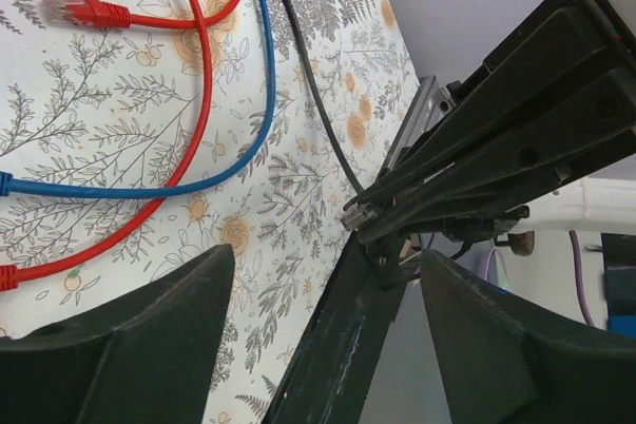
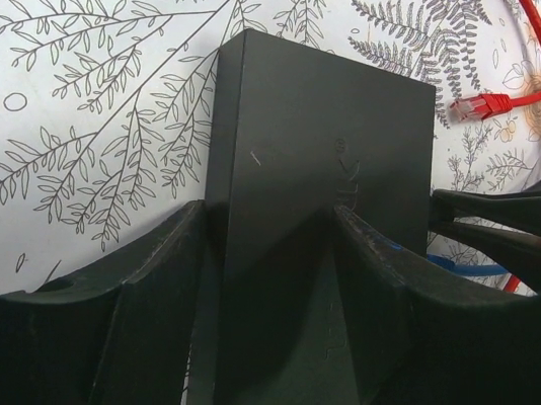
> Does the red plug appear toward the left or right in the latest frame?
Right
